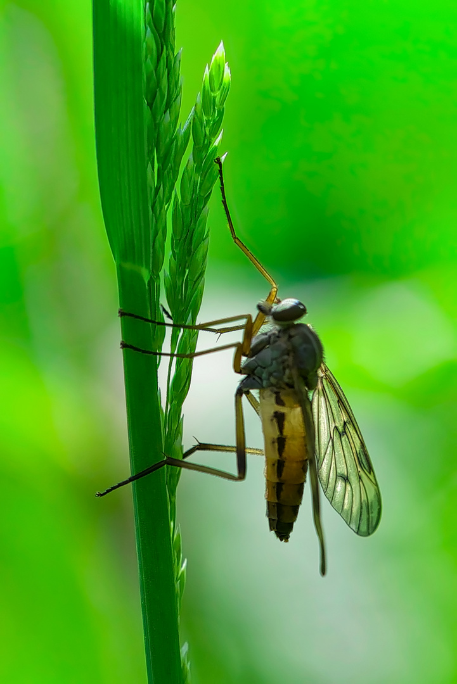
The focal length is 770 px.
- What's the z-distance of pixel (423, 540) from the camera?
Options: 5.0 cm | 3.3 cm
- 5.0 cm
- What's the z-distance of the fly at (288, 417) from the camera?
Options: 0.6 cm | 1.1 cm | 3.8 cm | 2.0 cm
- 3.8 cm
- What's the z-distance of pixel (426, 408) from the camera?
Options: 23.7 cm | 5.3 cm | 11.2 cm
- 5.3 cm
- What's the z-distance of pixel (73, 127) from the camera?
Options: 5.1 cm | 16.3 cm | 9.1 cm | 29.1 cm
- 5.1 cm
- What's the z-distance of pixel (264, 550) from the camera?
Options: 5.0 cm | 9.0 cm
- 5.0 cm
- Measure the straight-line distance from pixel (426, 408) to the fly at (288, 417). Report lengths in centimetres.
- 1.8 cm
